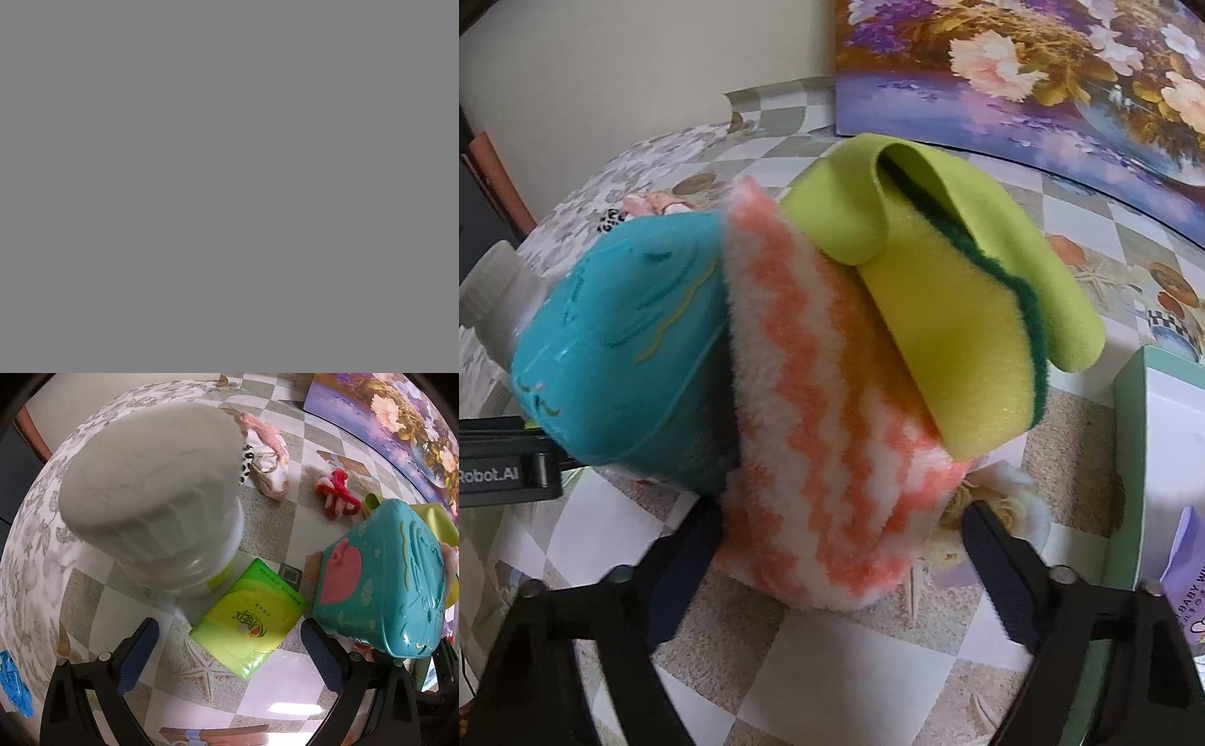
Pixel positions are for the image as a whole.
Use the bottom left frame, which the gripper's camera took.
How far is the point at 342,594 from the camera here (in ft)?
0.28

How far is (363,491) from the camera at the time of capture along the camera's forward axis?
0.15 meters

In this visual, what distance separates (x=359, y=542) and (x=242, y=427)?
0.12 metres

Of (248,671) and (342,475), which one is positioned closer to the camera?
(248,671)

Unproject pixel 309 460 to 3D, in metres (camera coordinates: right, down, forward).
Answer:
(0.092, -0.126, 0.159)

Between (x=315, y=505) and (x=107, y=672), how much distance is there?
0.632 feet

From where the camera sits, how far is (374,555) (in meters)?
0.06

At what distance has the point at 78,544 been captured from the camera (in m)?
0.12

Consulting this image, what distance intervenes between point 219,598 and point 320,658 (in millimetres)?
78

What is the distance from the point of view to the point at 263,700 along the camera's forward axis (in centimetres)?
10.5

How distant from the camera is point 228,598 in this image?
9.7 centimetres

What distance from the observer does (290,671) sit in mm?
112

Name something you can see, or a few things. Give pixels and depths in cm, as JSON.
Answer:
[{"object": "checkered oilcloth table", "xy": [258, 712], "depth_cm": 10.3}, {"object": "white-capped jar", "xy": [152, 496], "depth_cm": 2.6}, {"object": "green tissue packet", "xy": [253, 620], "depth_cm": 9.3}]

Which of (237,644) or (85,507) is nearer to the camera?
(85,507)

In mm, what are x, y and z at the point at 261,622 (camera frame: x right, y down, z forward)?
(18, 29, 93)

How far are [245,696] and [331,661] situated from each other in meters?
0.07

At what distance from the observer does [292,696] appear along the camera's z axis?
0.349 feet

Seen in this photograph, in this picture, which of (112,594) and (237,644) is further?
(112,594)
